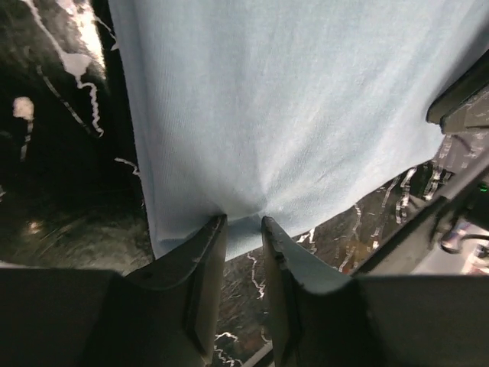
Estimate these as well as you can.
Q1. To center the gripper on the blue cloth at (279, 108), go left or right? Use a full sentence.
A1. For alignment with the blue cloth at (279, 108), the direction of travel is right.

Q2. Teleop check — nudging the hand 1.5 centimeters forward, would it still be short of the blue cloth at (279, 108)? Reply YES or NO.
A2. YES

